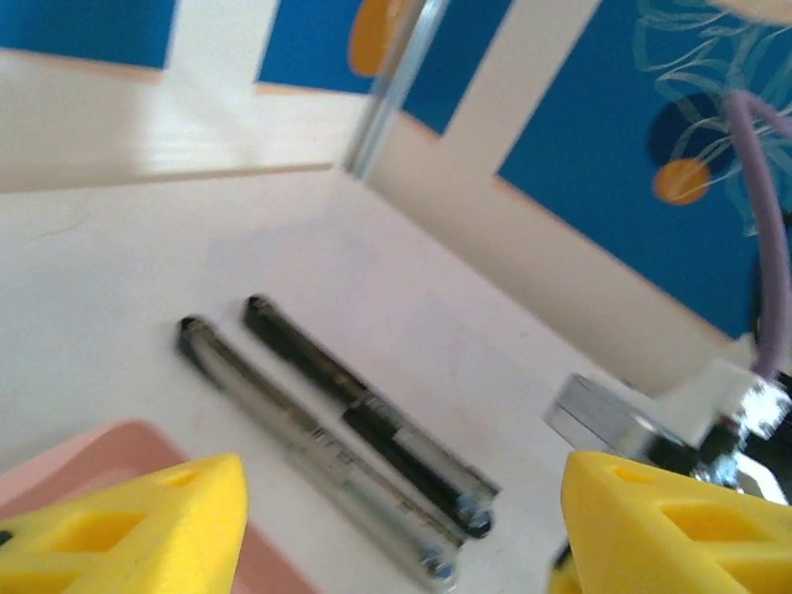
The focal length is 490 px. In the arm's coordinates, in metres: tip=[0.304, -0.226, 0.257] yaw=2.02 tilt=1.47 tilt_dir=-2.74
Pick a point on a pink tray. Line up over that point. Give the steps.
Pink tray: at (111, 454)
Where the gripper would land: below the picture
Error right in the picture ≈ -0.099 m
Error up in the picture ≈ 0.138 m
Picture right, in the arm's axes = (cos(yaw), sin(yaw)) = (cos(2.02), sin(2.02)) = (-0.434, 0.901)
Picture up, in the arm's axes = (-sin(yaw), cos(yaw)) = (-0.901, -0.434)
Move = error right × picture right + error up × picture up = -0.099 × (-0.434, 0.901) + 0.138 × (-0.901, -0.434) = (-0.081, -0.149) m
Target = tip + move = (0.304, -0.226) + (-0.081, -0.149) = (0.223, -0.375) m
Distance to move = √((-0.081)² + (-0.149)²) = 0.170 m
Lined up to begin with (within 0.02 m)? 0.170 ≥ 0.02, so no
